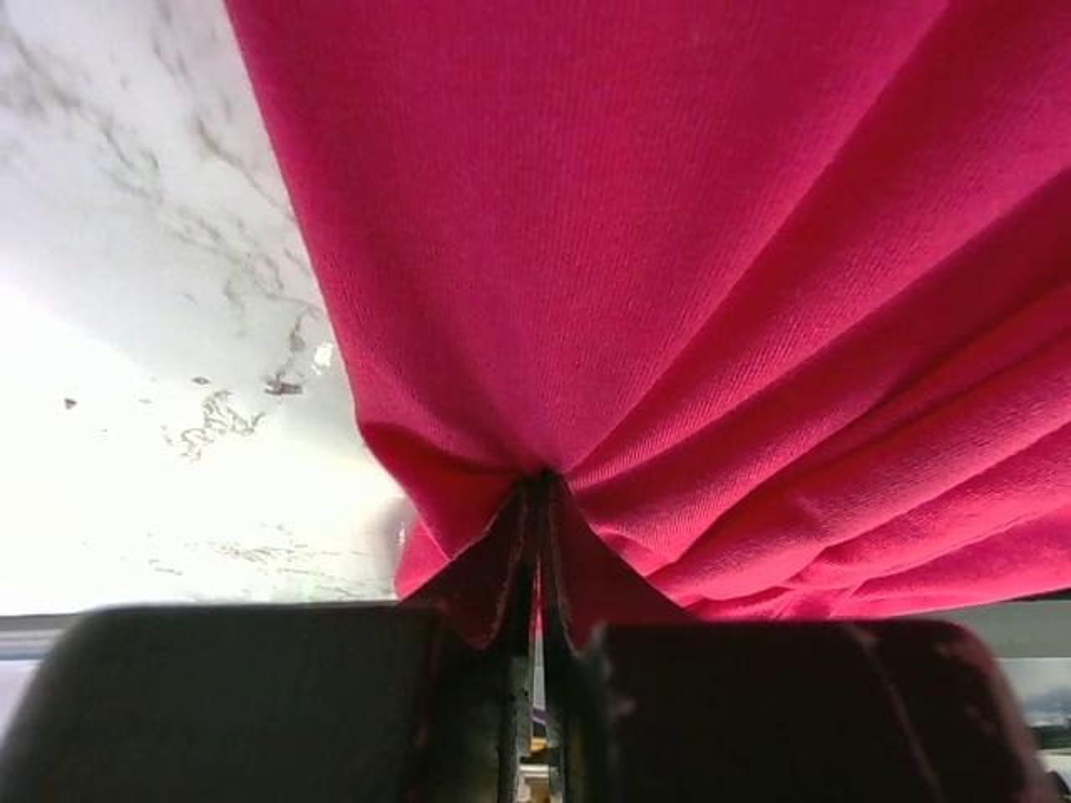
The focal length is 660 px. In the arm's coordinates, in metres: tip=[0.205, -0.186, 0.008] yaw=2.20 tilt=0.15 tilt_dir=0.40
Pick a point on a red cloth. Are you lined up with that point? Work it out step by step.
Red cloth: pixel (723, 263)
Going straight down, the gripper lands at: (538, 472)
Gap right in the picture ≈ 0.025 m
Gap up in the picture ≈ 0.073 m
Picture right, in the arm's axes = (cos(yaw), sin(yaw)) = (cos(2.20), sin(2.20)) = (-0.589, 0.808)
Picture up, in the arm's axes = (-sin(yaw), cos(yaw)) = (-0.808, -0.589)
Move = gap right × picture right + gap up × picture up = 0.025 × (-0.589, 0.808) + 0.073 × (-0.808, -0.589) = (-0.074, -0.023) m
Target = tip + move = (0.205, -0.186) + (-0.074, -0.023) = (0.131, -0.209) m
Length of the move = √((-0.074)² + (-0.023)²) = 0.077 m
Lined up (within 0.02 m)? 0.077 ≥ 0.02, so no
